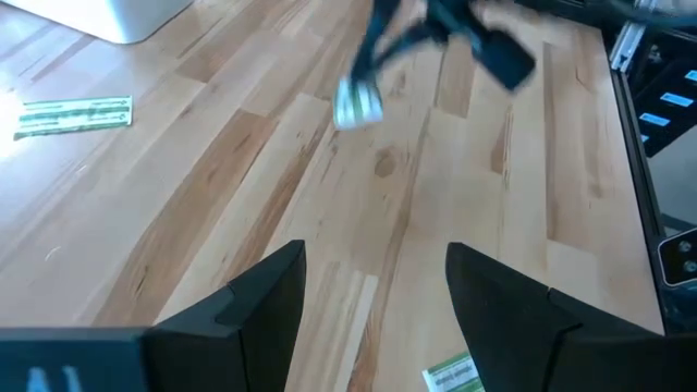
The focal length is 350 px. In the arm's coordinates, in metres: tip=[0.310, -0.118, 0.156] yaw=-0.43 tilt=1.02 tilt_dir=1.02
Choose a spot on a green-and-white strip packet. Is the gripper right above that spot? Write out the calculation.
Green-and-white strip packet: pixel (54, 118)
Spot straight below the gripper: (319, 369)
Error right in the picture ≈ -0.243 m
Error up in the picture ≈ 0.189 m
Picture right, in the arm's axes = (cos(yaw), sin(yaw)) = (cos(-0.43), sin(-0.43)) = (0.909, -0.417)
Picture up, in the arm's axes = (-sin(yaw), cos(yaw)) = (0.417, 0.909)
Move = error right · picture right + error up · picture up = -0.243 · (0.909, -0.417) + 0.189 · (0.417, 0.909) = (-0.142, 0.273) m
Goal = tip + move = (0.310, -0.118) + (-0.142, 0.273) = (0.168, 0.155) m
Length of the move = √((-0.142)² + 0.273²) = 0.308 m
Lined up (within 0.02 m)? 0.308 ≥ 0.02, so no
